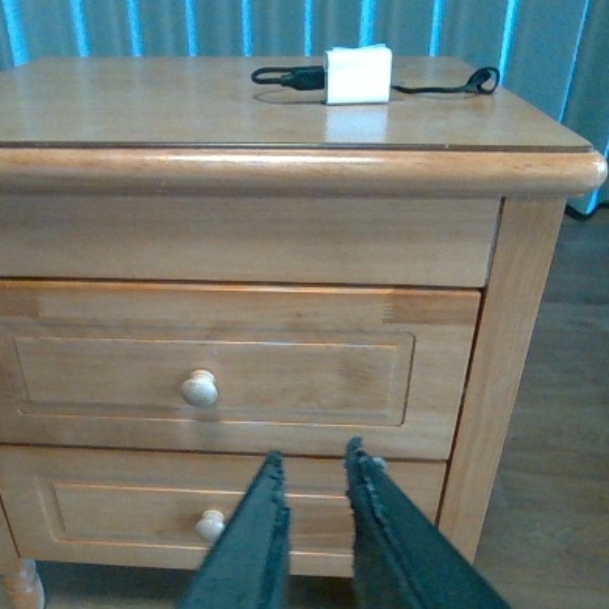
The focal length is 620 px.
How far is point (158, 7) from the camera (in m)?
1.394
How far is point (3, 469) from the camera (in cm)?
51.2
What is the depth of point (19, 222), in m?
0.393
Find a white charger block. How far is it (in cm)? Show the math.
Position in the image: (356, 80)
Edge pixels: (327, 74), (391, 74)
Apparent size = 391 - 327 = 64 px
True size ~ 4.7 cm
Distance = focal length * true size / apparent size = 620 * 4.7 / 64 = 45.5 cm
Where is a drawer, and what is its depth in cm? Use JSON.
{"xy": [69, 364], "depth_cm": 44.9}
